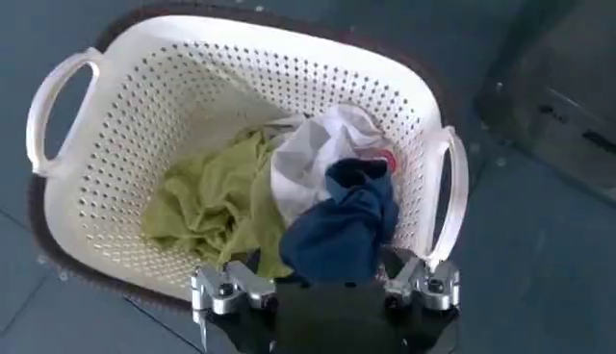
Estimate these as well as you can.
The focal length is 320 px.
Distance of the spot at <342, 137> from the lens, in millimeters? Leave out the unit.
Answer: 387
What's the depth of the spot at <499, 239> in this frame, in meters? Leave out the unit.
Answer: 0.462
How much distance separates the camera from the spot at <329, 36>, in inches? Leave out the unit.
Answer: 13.1
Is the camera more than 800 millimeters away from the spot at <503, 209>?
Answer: no
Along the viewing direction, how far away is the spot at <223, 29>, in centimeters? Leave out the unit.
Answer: 35.2
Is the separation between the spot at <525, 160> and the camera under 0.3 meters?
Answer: no
